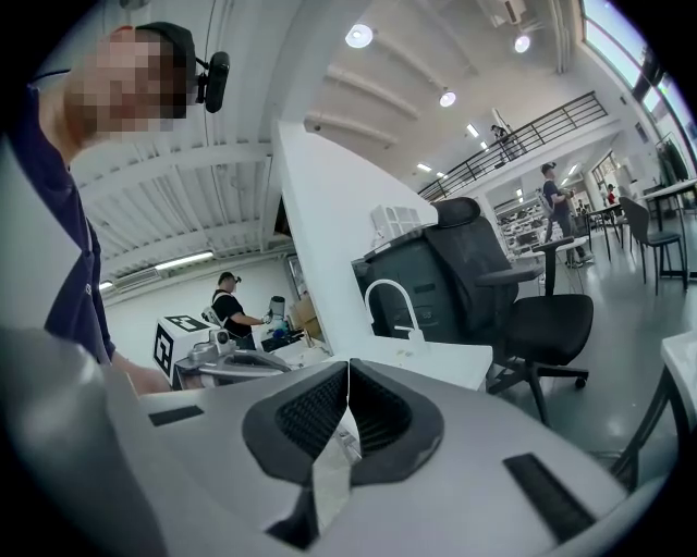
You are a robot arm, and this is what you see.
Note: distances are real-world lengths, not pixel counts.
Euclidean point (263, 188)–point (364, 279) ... 1.73 m
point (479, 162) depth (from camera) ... 3.67 m
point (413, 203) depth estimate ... 3.06 m
